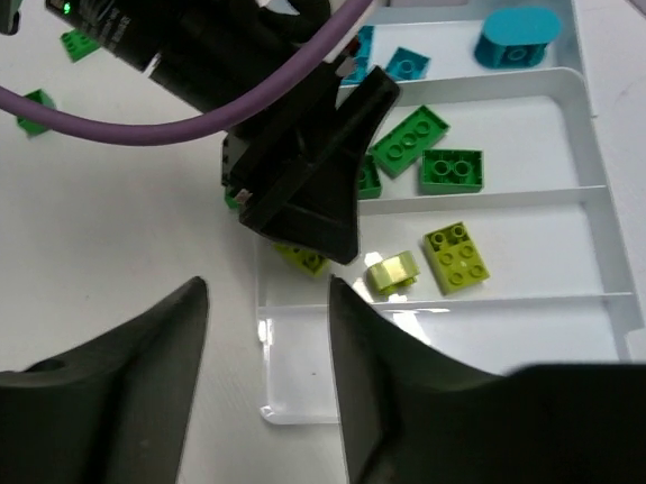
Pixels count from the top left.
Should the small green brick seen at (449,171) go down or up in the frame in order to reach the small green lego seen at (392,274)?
Down
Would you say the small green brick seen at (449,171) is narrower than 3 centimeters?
No
